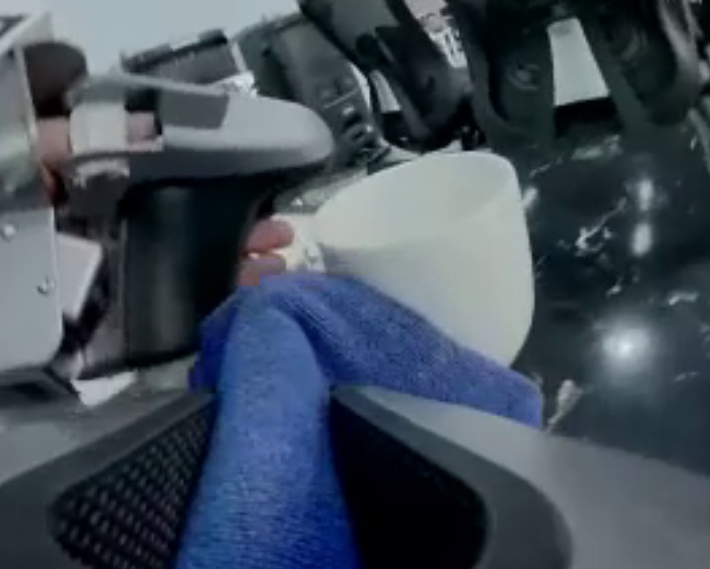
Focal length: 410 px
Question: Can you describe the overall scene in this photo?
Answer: A blue cloth hangs from a gripper in the foreground and drapes beside a pale, open-topped container. Grey and black mechanical-looking equipment fills the left side and the background. On the right is a dark, shiny surface with bright reflections.

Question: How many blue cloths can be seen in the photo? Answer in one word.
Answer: One

Question: What's the length of the vector from the blue cloth near (x=257, y=559) to the spot at pixel (x=39, y=47)?
Answer: 0.161 meters

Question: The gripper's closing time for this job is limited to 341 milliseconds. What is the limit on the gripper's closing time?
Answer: The gripper's closing time is limited to 341 milliseconds.

